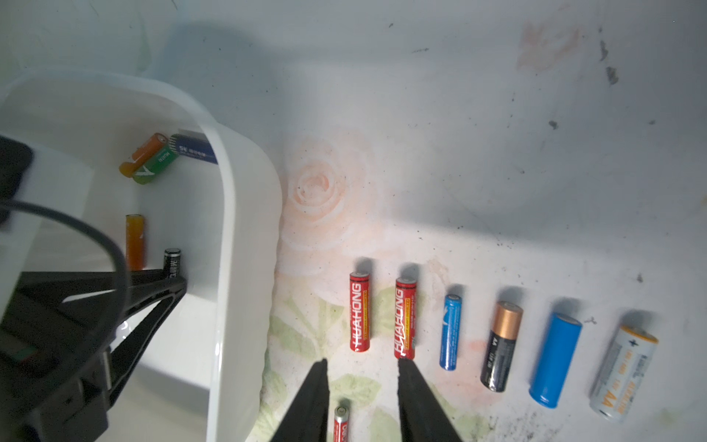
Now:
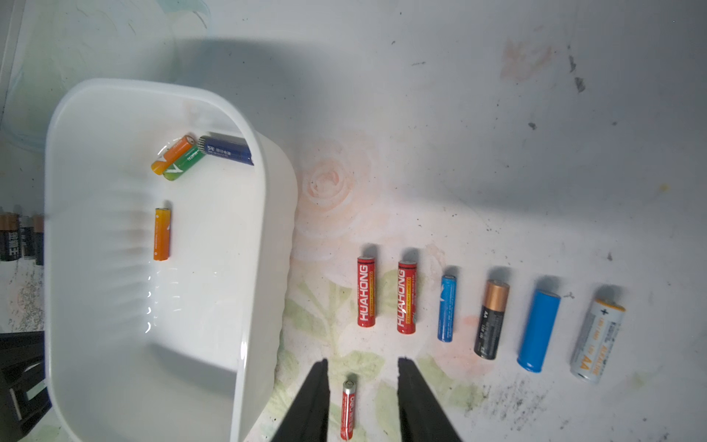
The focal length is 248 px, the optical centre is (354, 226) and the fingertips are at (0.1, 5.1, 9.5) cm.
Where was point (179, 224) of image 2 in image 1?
[152, 232]
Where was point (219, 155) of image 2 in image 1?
[193, 156]
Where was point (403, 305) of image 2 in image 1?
[401, 328]
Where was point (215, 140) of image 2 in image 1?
[188, 139]
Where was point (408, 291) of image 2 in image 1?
[406, 313]
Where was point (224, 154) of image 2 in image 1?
[198, 155]
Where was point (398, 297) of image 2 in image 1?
[396, 318]
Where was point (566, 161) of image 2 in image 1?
[592, 167]
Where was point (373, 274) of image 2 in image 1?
[367, 293]
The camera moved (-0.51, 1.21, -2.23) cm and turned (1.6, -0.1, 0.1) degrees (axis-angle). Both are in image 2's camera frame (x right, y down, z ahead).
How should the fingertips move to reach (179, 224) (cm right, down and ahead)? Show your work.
In image 1: (152, 232)
Lens distortion: small
Without the rotation = (152, 232) rotated by (-1.6, 0.1, -0.1) degrees = (153, 239)
Disparity in x = 153 − 179 = -26 px
Pixels from centre = 153 − 354 = -201 px
Depth = (focal length × move right − pixels from centre × move ahead) / disparity = (248 × (-0.51) − (-201) × (-2.23)) / (-26) = (-126.48 − 448.23) / (-26) = -574.71 / (-26) = 22.1 cm
Right of the camera = (x − centre x) × depth / focal length = (179 − 354) × 22.1 / 248 = -15.6 cm
Down from the camera = (y − centre y) × depth / focal length = (224 − 226) × 22.1 / 248 = -0.2 cm
Offset = (right, down, depth) − fingertips = (-15.6, -0.2, 22.1) − (0.1, 5.1, 9.5) = (-15.7, -5.3, 12.6) cm
Between the fingers? no
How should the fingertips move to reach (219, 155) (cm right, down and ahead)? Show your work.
In image 1: (193, 156)
Lens distortion: small
Without the rotation = (193, 156) rotated by (-1.6, 0.1, -0.1) degrees = (195, 164)
Disparity in x = 195 − 219 = -24 px
Pixels from centre = 195 − 354 = -159 px
Depth = (focal length × move right − pixels from centre × move ahead) / disparity = (248 × (-0.51) − (-159) × (-2.23)) / (-24) = (-126.48 − 354.57) / (-24) = -481.05 / (-24) = 20.0 cm
Right of the camera ≈ -10.9 cm
Down from the camera ≈ -5.3 cm
Offset = (right, down, depth) − fingertips = (-10.9, -5.3, 20.0) − (0.1, 5.1, 9.5) = (-11.0, -10.4, 10.5) cm
Between the fingers? no
